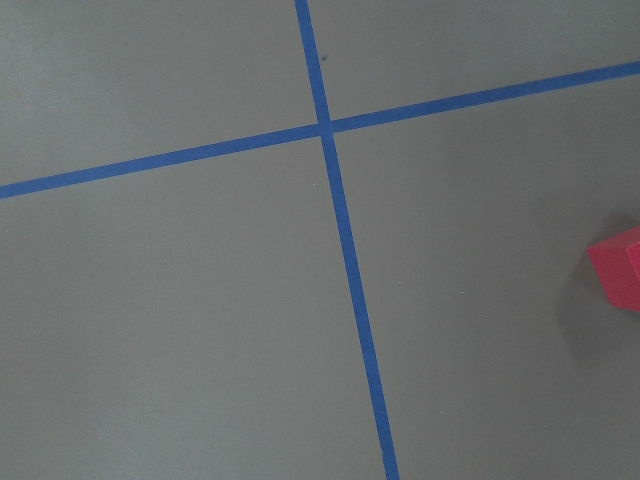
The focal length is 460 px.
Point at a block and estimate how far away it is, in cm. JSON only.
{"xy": [618, 268], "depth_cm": 32.7}
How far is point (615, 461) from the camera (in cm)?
35.5
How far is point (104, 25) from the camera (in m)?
0.371
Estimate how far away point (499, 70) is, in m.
0.362
